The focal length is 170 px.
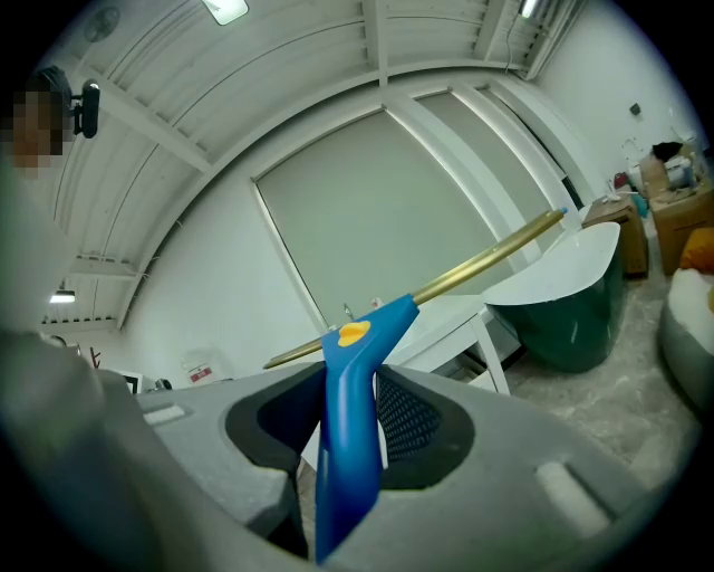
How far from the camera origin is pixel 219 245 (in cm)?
121.8

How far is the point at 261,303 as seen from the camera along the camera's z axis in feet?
3.773

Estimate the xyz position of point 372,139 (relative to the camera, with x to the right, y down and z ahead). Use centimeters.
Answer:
(13.6, -129.8, 122.4)

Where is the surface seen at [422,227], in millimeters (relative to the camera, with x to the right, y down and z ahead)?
(487, -424, 1168)

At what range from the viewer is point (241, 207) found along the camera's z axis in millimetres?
1197

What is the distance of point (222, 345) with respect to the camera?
47.42 inches

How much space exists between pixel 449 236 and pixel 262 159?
1.770 m

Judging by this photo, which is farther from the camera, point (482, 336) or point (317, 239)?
point (317, 239)

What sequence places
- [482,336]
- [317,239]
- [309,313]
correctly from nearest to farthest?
[482,336] → [309,313] → [317,239]

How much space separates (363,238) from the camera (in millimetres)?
1226

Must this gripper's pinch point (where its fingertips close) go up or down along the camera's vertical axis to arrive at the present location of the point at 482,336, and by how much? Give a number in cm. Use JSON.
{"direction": "down", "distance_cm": 14.5}

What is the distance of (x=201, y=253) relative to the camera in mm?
1250

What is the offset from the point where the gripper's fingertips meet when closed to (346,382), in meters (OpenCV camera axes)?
(0.001, 0.006, -0.014)

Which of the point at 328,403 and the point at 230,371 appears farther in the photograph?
the point at 230,371

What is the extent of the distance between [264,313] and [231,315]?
1.178 ft

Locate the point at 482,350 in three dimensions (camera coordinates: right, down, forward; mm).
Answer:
(487, 255, 538)

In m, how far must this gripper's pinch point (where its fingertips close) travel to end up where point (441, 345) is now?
0.558

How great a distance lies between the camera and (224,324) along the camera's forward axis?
119.9 centimetres

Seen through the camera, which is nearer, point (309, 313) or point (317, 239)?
point (309, 313)

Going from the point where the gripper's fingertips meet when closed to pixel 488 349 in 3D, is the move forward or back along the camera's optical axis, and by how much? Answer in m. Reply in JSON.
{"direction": "forward", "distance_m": 0.426}

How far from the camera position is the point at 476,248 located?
111.0 cm

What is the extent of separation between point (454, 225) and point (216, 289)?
202.1cm

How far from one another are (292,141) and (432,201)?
4.471ft

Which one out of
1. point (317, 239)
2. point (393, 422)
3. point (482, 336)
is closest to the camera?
point (393, 422)

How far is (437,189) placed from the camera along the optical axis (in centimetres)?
115.1

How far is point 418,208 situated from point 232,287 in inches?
63.09

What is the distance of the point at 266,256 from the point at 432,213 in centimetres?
128.8
